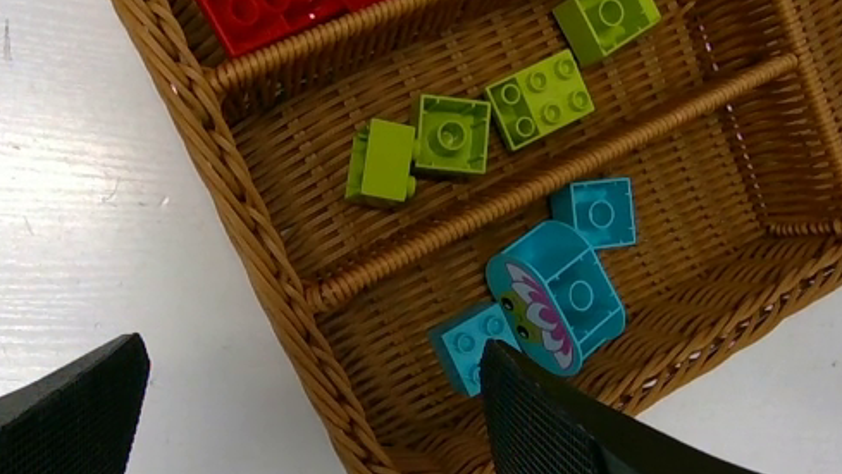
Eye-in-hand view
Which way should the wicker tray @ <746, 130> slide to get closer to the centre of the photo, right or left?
left
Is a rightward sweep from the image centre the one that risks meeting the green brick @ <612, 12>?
yes
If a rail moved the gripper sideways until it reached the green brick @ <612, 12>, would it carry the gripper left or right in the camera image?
right
